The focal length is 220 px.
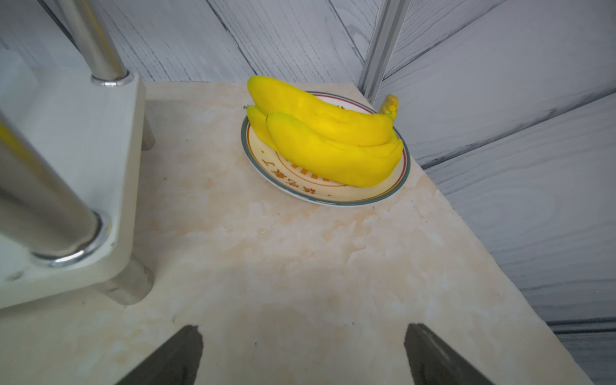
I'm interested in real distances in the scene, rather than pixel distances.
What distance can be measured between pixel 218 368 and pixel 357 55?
462mm

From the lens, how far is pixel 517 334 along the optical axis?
0.565ft

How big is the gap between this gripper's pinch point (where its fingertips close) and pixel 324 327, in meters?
0.069

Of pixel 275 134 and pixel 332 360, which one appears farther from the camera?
pixel 275 134

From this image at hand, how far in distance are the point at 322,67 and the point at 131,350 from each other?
1.425 feet

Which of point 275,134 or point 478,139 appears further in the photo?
point 478,139

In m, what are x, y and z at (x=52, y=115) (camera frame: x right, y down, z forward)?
(-0.172, -0.055, 0.147)

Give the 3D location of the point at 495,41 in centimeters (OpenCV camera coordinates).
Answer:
(23.2, -18.2, 26.2)

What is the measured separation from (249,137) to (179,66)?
22.2cm

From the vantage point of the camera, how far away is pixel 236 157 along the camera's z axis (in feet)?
0.784

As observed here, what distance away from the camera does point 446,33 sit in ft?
1.030

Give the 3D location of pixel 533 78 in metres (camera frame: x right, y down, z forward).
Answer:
(0.244, -0.123, 0.229)

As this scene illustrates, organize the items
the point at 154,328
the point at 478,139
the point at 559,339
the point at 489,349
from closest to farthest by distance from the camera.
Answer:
the point at 154,328 < the point at 489,349 < the point at 559,339 < the point at 478,139

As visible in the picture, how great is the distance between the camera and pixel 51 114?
0.148 meters

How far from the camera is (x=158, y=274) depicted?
15.7cm

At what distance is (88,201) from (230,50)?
1.057 feet

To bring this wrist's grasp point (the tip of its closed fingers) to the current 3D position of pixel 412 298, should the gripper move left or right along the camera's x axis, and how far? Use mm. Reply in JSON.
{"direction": "right", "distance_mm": 88}

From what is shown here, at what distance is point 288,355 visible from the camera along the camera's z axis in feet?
0.463

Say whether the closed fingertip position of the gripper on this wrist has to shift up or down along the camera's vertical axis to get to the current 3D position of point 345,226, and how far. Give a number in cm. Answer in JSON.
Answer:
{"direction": "up", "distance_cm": 2.8}

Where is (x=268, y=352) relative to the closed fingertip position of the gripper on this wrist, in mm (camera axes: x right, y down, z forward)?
(-24, 41, 45)

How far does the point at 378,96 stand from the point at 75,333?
49.3 centimetres

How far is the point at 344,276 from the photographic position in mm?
179

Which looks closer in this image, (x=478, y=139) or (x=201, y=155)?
(x=201, y=155)

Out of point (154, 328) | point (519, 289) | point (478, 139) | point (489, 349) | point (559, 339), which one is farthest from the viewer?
point (478, 139)

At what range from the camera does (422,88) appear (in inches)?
13.75

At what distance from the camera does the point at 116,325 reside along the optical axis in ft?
0.448

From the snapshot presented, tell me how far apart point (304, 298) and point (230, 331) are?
5.5cm
